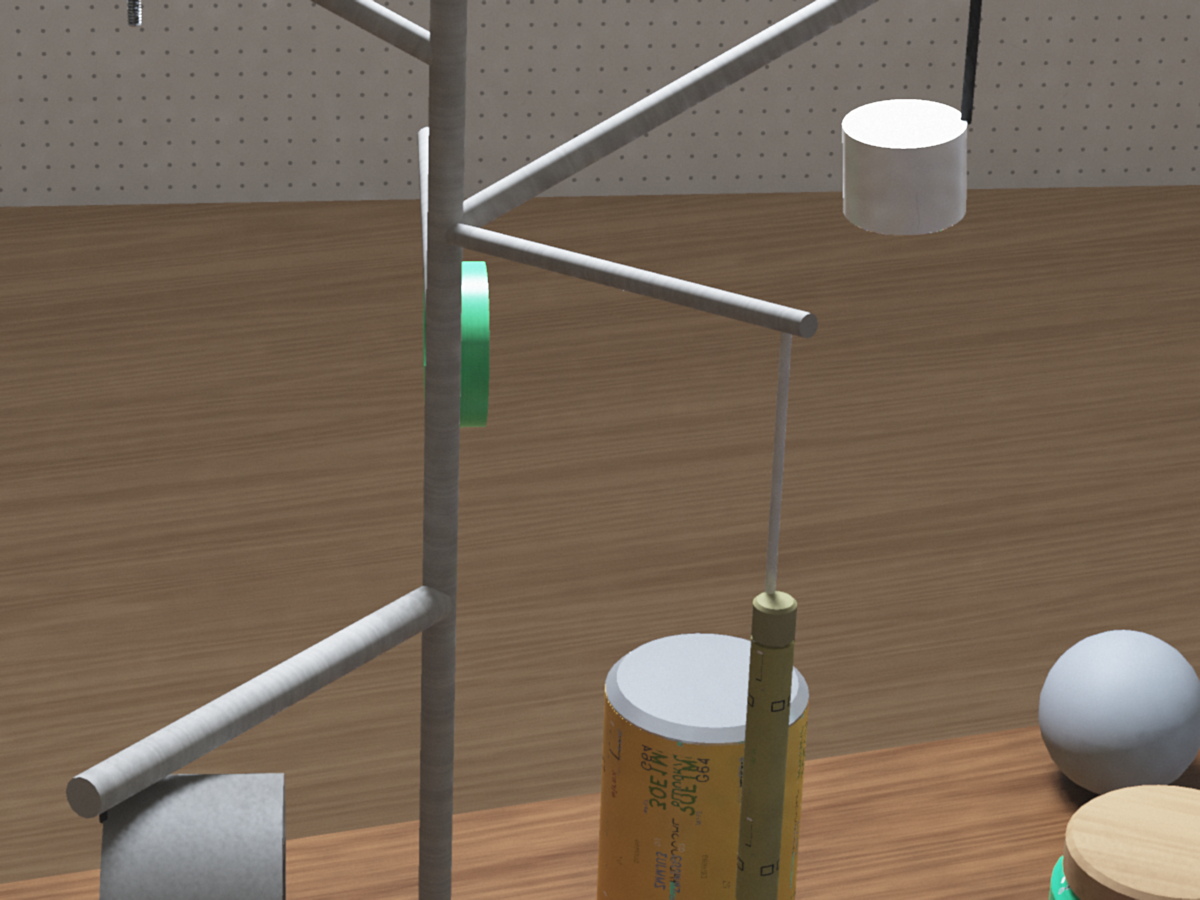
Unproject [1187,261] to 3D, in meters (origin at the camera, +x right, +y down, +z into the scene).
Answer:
(0.604, -0.194, 3.717)

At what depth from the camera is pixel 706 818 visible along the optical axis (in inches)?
50.95

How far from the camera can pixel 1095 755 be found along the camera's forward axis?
4.660 ft

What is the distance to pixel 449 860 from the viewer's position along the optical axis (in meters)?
1.143

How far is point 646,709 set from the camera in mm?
1291

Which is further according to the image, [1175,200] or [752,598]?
[1175,200]

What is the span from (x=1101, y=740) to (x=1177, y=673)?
0.041 m

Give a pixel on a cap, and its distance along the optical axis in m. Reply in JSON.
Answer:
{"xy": [904, 167], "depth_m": 1.085}

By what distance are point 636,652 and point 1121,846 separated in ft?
0.775

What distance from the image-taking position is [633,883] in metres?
1.318

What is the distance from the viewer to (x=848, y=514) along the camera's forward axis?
3202mm

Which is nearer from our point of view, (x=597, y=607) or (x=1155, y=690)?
(x=1155, y=690)

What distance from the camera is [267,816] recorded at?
0.977 m

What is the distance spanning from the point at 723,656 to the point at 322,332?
2.203m

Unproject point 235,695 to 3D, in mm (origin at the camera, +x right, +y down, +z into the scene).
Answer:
(-102, 69, 1015)

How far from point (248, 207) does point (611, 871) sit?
2493 mm

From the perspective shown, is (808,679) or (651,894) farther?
(808,679)

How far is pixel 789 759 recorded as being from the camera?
130.0 cm
